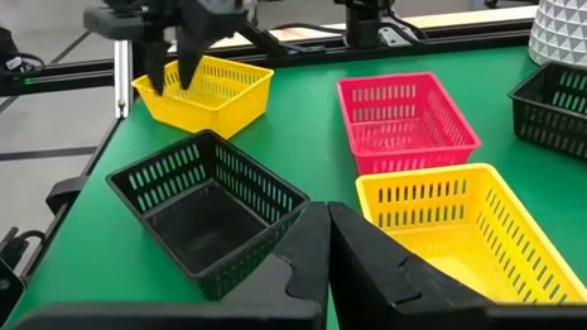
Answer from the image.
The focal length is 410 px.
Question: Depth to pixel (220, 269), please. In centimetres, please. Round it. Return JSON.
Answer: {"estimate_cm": 28}

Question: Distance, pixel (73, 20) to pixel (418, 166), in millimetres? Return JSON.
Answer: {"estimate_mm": 3887}

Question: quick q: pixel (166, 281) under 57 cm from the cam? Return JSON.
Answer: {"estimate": true}

